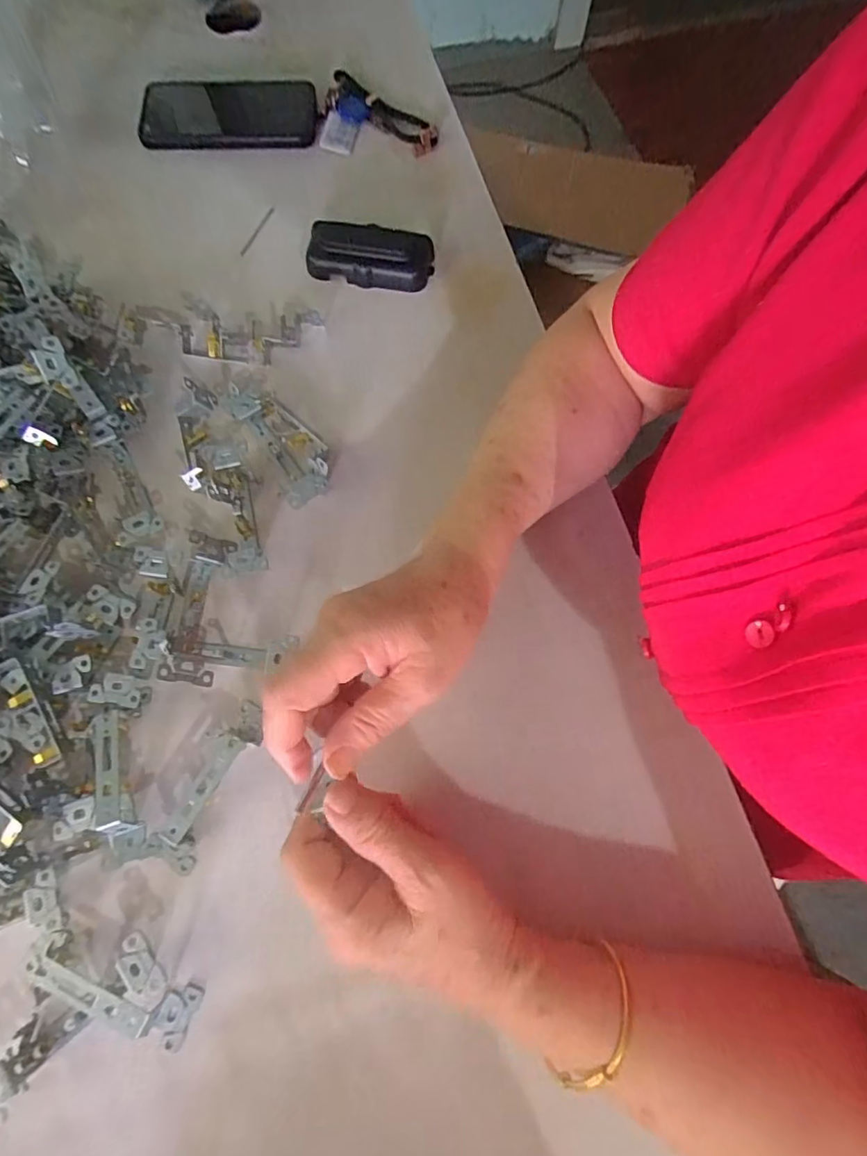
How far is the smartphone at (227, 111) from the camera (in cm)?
51.8
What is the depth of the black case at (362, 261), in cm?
46.2
